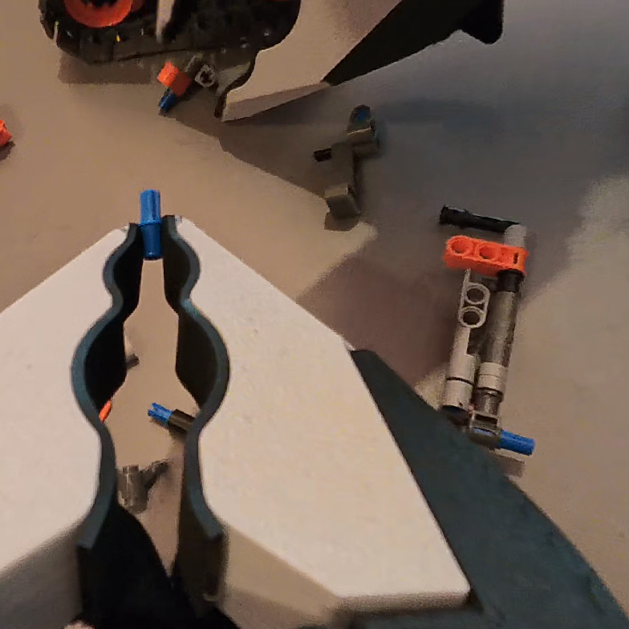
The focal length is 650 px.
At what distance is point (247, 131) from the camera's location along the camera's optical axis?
260 millimetres

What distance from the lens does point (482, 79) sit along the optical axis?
0.882 feet

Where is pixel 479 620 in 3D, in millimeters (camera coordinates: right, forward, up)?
(14, 68, -29)

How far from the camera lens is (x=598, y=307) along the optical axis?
0.755 ft

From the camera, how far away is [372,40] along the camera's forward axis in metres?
0.189

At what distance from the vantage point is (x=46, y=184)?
0.249 m

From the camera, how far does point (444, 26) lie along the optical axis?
0.579 ft

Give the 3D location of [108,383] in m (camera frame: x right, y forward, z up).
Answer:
(-0.035, 0.102, -0.011)

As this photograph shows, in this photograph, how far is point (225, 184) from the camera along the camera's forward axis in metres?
0.250

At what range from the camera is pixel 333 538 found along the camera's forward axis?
0.072m

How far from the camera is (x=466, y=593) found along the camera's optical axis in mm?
70
